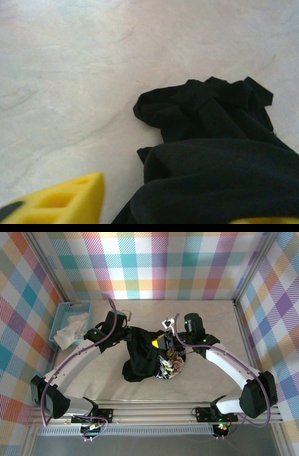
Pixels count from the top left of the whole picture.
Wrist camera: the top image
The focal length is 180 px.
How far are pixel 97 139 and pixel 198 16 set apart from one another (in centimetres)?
38.3

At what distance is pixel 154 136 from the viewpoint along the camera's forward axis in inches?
13.18

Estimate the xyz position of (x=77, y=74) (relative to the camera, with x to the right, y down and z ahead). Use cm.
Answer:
(-13.4, -7.4, 35.4)

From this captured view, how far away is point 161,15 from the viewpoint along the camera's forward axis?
17.18 inches

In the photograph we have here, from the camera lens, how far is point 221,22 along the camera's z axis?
457 mm

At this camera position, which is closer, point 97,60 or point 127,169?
point 127,169

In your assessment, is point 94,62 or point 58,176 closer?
point 58,176

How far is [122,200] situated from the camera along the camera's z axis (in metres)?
0.292

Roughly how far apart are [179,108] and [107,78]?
0.153m

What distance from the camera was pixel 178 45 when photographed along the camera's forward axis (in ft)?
1.356

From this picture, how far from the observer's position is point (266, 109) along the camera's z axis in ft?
1.280

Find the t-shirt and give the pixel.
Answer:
(219, 172)

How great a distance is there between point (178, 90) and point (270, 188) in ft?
0.939

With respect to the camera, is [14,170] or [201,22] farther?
[201,22]

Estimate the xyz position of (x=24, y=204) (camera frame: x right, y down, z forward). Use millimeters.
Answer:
(-42, 32, 62)

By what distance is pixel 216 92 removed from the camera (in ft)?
0.982

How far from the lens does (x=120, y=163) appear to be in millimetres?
311

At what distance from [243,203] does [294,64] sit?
528 mm
